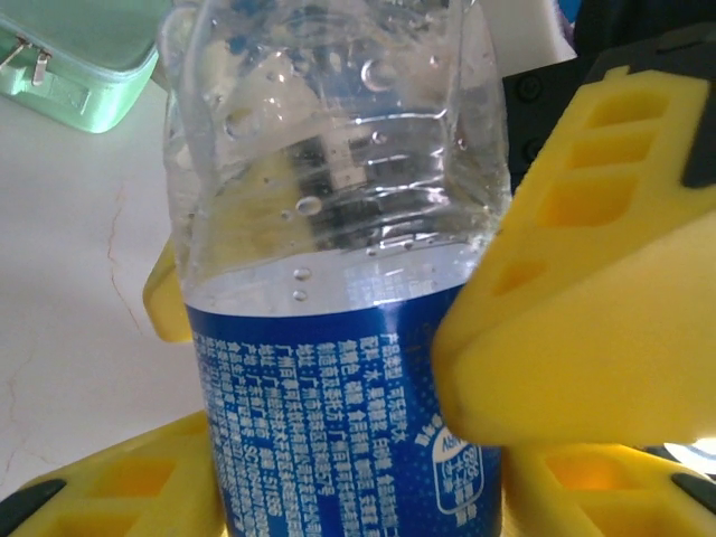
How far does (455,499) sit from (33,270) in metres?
0.43

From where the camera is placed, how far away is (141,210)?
47.8 cm

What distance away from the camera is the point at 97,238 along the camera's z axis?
42.9 centimetres

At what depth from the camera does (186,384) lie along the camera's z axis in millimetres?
409

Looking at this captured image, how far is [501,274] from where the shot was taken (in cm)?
5.5

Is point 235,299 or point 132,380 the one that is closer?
point 235,299

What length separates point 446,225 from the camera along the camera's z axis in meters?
0.06

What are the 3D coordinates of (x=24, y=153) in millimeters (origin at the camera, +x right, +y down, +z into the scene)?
(-328, -112, 427)

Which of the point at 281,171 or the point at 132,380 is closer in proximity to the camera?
the point at 281,171

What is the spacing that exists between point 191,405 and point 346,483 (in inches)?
15.34

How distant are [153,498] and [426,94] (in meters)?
0.07

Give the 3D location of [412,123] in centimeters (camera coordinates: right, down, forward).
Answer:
(0.8, -2.0, 6.2)

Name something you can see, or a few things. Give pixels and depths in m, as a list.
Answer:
- shared bottle (337, 224): 0.058 m

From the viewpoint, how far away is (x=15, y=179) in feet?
1.34

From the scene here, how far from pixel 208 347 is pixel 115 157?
0.52m

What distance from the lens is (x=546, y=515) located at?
5.5cm

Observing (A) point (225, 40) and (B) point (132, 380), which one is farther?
(B) point (132, 380)

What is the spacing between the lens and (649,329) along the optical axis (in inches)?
1.96
